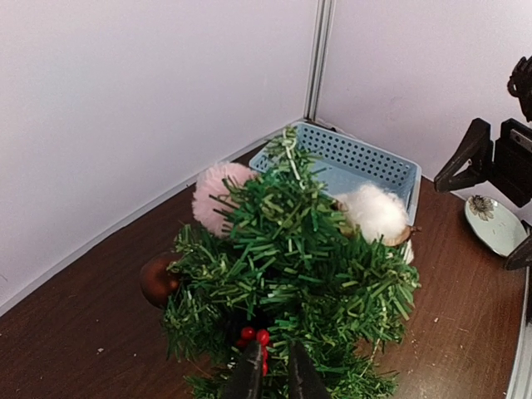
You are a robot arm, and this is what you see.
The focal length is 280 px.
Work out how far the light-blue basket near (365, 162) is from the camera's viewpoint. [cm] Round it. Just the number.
59

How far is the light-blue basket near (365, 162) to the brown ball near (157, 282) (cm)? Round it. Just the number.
51

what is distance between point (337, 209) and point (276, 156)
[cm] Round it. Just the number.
4

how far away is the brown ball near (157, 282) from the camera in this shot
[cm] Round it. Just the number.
20

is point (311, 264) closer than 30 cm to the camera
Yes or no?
yes

